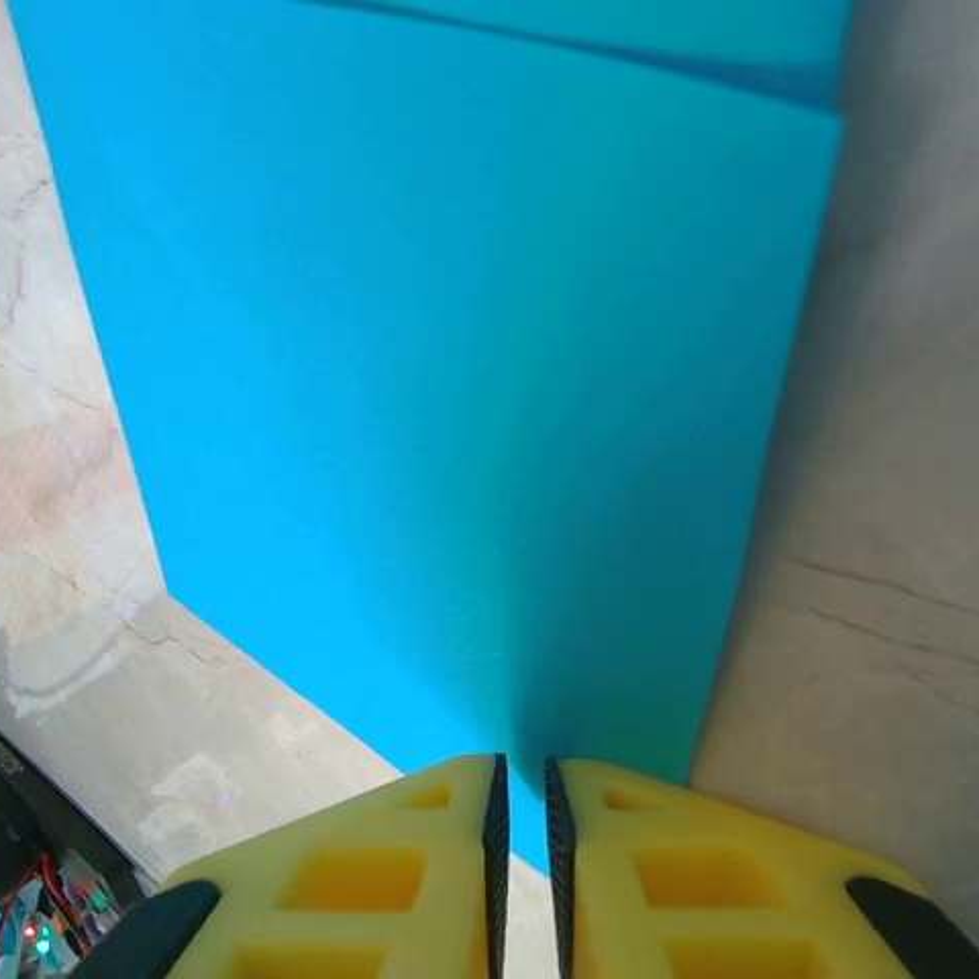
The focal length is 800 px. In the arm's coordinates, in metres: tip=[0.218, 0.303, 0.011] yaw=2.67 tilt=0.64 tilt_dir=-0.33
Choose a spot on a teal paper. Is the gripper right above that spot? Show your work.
Teal paper: pixel (447, 294)
Where the gripper would land: (536, 787)
Gap right in the picture ≈ -0.008 m
Gap up in the picture ≈ 0.056 m
Picture right, in the arm's axes = (cos(yaw), sin(yaw)) = (cos(2.67), sin(2.67)) = (-0.891, 0.454)
Picture up, in the arm's axes = (-sin(yaw), cos(yaw)) = (-0.454, -0.891)
Move = gap right × picture right + gap up × picture up = -0.008 × (-0.891, 0.454) + 0.056 × (-0.454, -0.891) = (-0.018, -0.054) m
Goal = tip + move = (0.218, 0.303) + (-0.018, -0.054) = (0.200, 0.249) m
Distance to move = √((-0.018)² + (-0.054)²) = 0.057 m
Lined up (within 0.02 m)? 0.057 ≥ 0.02, so no
